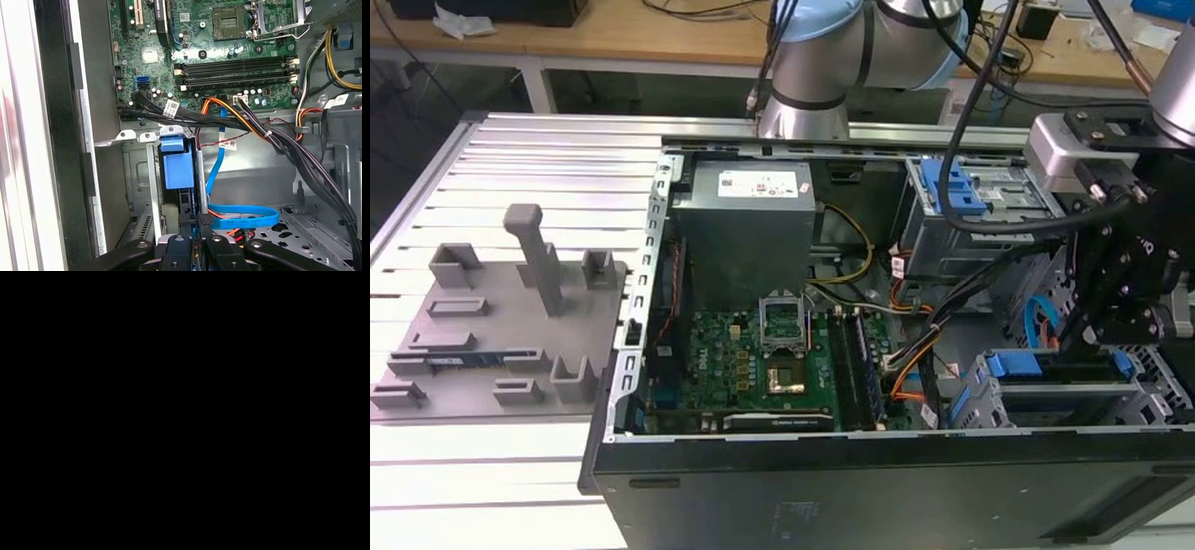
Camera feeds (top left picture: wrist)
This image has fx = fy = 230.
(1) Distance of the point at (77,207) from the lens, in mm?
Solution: 154 millimeters
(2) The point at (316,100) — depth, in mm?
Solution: 308 millimeters
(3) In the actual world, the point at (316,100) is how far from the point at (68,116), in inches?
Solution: 12.2 inches
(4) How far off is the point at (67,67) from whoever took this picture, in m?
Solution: 0.148 meters
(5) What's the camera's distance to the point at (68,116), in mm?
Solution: 151 millimeters
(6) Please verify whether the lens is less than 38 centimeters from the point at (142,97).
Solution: yep
